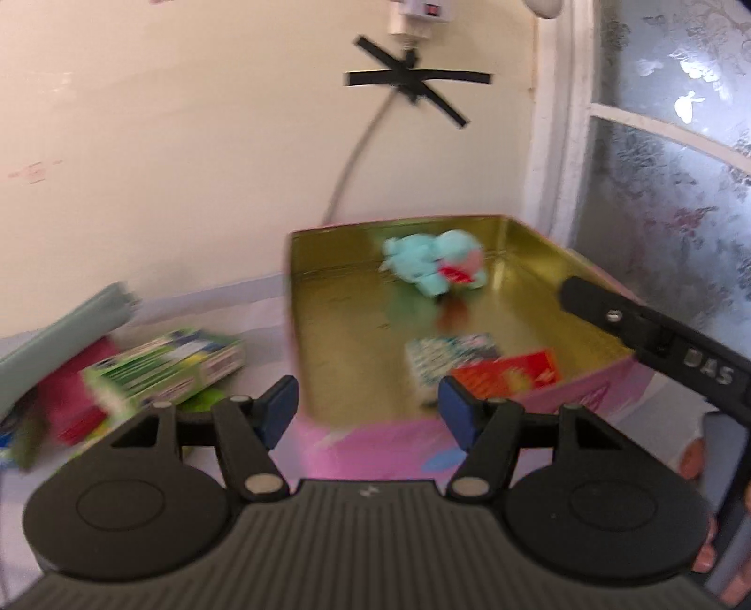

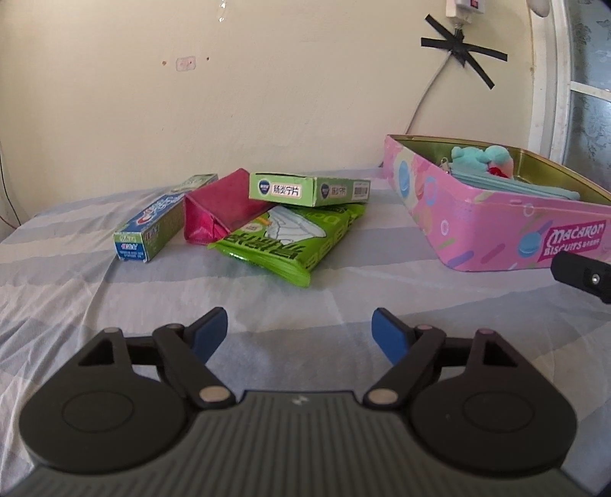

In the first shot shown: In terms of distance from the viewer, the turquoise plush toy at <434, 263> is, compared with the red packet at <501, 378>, farther.
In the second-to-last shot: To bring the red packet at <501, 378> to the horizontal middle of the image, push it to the left.
